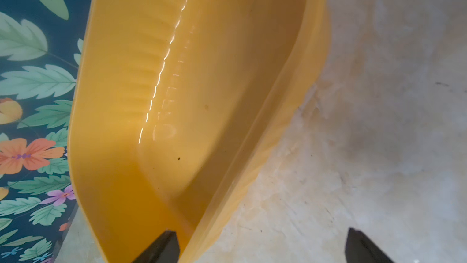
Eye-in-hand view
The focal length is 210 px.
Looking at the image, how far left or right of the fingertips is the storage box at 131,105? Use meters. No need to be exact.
0.13 meters to the left or so.
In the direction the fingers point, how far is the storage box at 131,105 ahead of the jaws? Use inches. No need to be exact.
Around 5 inches to go.
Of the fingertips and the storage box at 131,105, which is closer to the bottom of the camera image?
The fingertips are nearer the bottom of the camera image than the storage box at 131,105.
